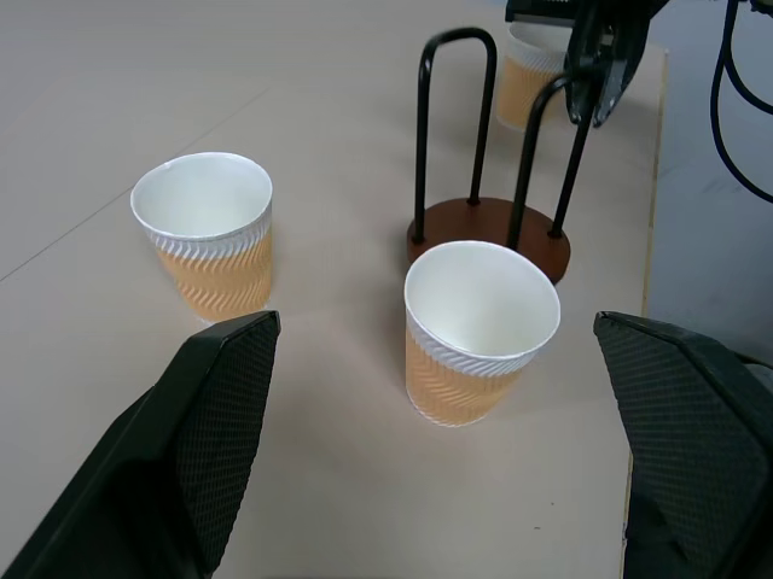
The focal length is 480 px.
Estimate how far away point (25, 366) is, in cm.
27.8
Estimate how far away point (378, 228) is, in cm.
36.8
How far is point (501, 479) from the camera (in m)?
0.256
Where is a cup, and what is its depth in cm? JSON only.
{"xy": [481, 306], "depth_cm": 25.5}
